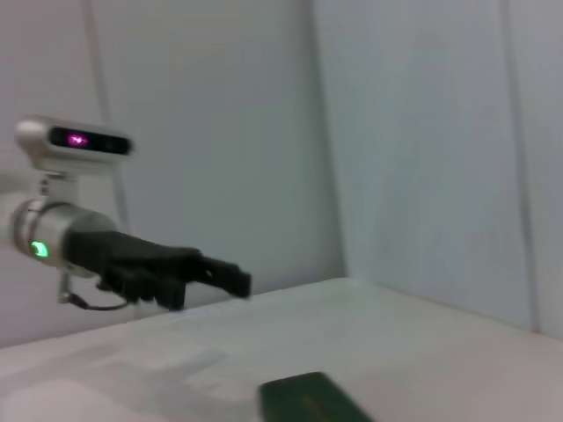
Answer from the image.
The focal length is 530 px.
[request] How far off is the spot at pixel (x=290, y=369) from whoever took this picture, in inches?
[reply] 23.4 inches
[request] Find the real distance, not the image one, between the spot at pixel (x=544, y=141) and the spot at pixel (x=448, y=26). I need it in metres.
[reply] 0.193 metres
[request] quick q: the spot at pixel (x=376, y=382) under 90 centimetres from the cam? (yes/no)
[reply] yes
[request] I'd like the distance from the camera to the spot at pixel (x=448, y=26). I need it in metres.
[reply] 0.649 metres
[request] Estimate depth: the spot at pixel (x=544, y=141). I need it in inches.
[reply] 21.8 inches
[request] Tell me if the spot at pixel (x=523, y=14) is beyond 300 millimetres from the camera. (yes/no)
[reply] yes
